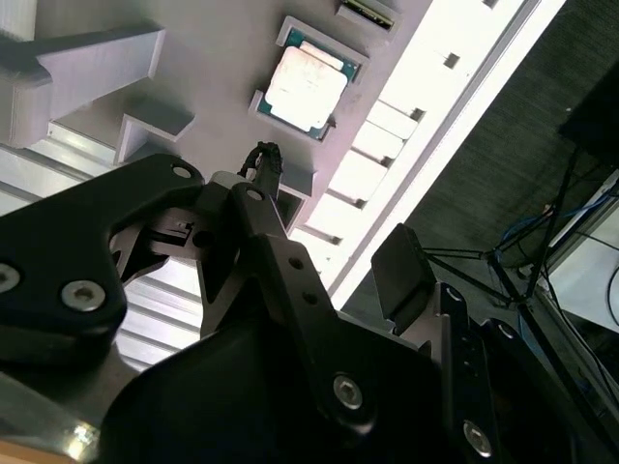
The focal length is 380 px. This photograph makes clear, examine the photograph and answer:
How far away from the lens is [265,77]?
254mm

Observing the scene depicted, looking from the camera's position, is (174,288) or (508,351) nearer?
(508,351)

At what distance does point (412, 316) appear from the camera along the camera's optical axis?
5.05 inches

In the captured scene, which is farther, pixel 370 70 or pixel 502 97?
pixel 502 97

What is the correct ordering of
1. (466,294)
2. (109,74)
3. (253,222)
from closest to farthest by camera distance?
1. (253,222)
2. (109,74)
3. (466,294)

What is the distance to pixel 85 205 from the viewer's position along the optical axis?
8.2 centimetres

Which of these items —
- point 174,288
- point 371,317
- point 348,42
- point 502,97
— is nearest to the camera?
point 348,42

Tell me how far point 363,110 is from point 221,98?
3.82 inches

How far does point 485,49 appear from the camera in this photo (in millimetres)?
247

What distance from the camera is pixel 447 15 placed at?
23.6 centimetres

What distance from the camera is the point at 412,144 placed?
0.282 m

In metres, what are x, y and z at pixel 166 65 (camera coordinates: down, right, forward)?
(-0.108, -0.093, 0.251)

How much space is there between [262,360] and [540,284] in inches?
47.54

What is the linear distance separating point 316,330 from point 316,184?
0.736ft

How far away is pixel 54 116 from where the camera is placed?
16.4cm

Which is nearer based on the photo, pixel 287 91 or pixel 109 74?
pixel 109 74

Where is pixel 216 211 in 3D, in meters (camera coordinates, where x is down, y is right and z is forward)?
(-0.005, -0.026, 0.110)

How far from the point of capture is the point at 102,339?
0.207ft

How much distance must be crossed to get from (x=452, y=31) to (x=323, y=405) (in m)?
0.252

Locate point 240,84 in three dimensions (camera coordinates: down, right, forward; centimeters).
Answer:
(-9.7, -4.6, 25.7)

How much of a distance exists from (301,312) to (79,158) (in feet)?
0.947

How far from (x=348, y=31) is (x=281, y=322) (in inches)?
8.44

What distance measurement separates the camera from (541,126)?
3.615 ft
